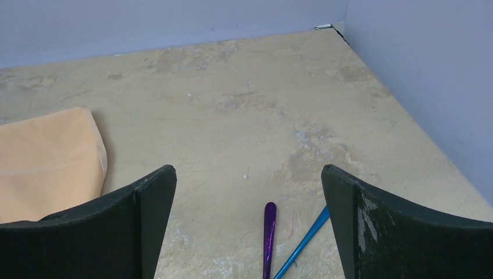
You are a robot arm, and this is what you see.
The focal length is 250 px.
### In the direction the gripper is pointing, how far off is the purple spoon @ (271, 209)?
23 millimeters

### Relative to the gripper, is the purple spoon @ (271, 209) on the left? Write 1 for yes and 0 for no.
0

